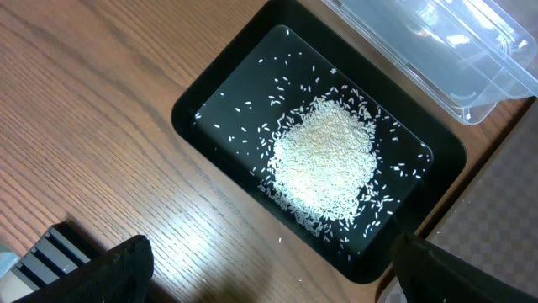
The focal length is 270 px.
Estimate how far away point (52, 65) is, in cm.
31.0
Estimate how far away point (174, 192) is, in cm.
30.6
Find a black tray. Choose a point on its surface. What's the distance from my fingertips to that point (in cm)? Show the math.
Where the fingertips would meet: pixel (268, 249), depth ≈ 9.5 cm
Black tray: pixel (236, 81), depth ≈ 31.6 cm
Ahead = object depth - fingertip depth = 31.6 - 9.5 = 22.1 cm
Right of the fingertips ≈ -3.9 cm
Down from the fingertips ≈ -11.6 cm
Distance = sqrt(ahead^2 + right^2 + down^2) = sqrt(22.1^2 + (-3.9)^2 + (-11.6)^2) = 25.3 cm
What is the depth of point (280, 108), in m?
0.316
